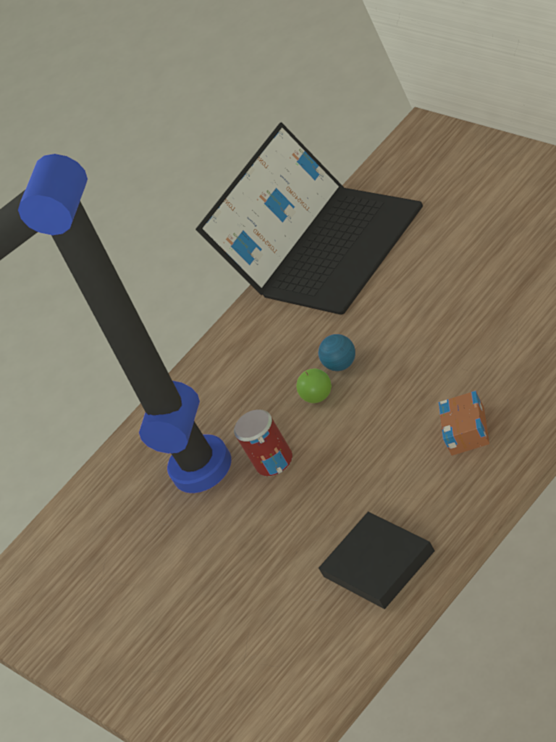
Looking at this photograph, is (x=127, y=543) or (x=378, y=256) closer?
(x=127, y=543)

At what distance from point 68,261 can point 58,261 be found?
2528 millimetres

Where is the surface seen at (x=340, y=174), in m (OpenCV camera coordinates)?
(0.171, -0.538, 5.851)

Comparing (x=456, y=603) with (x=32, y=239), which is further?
(x=32, y=239)

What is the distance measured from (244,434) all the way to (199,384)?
0.337 metres

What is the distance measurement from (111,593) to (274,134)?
1.028 meters

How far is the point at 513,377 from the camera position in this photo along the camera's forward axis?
383.6 cm

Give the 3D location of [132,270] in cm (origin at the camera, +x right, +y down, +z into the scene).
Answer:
(-40.2, -27.8, 592.2)

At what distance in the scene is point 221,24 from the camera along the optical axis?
6.587 m

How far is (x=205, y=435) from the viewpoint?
13.111 ft

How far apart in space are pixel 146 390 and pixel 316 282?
0.559 metres

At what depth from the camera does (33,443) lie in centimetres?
558.7

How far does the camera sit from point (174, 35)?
6.649 m

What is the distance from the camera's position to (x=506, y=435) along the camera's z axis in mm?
3746

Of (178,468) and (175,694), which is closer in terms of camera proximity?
(175,694)

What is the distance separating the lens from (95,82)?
21.792 ft

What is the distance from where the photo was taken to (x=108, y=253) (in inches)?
236.98
